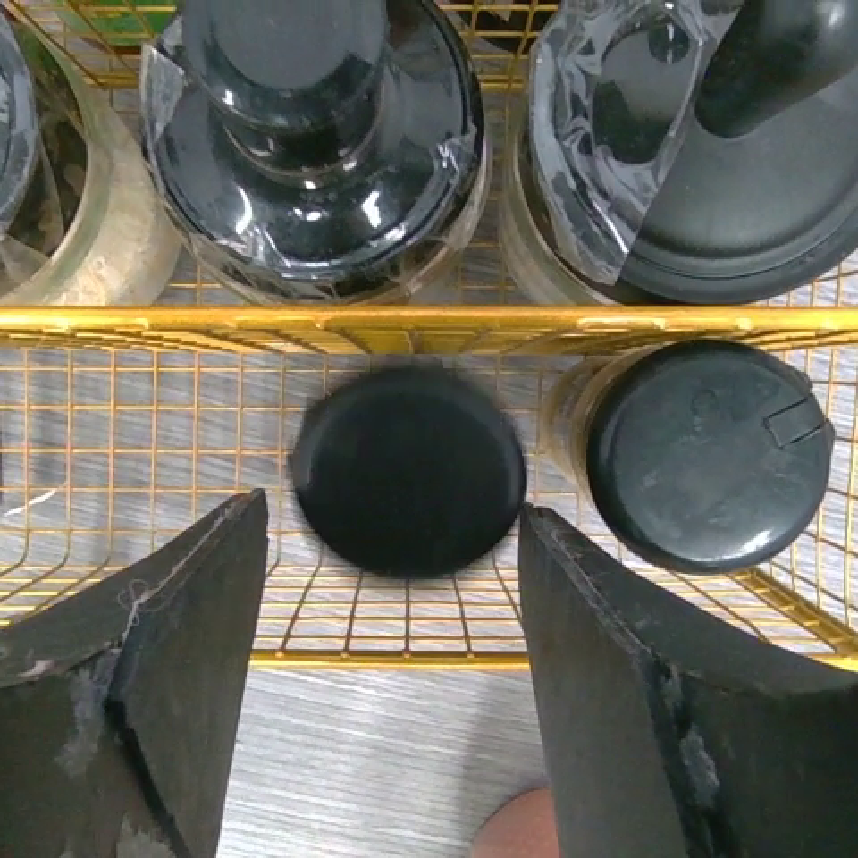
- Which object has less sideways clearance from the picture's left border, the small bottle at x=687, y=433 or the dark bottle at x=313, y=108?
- The dark bottle.
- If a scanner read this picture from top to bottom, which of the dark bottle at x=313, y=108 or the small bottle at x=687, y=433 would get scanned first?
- The dark bottle.
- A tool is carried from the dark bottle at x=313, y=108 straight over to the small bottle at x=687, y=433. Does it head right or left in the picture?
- Right.
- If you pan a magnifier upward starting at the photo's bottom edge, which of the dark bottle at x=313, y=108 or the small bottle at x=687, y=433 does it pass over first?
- The small bottle.
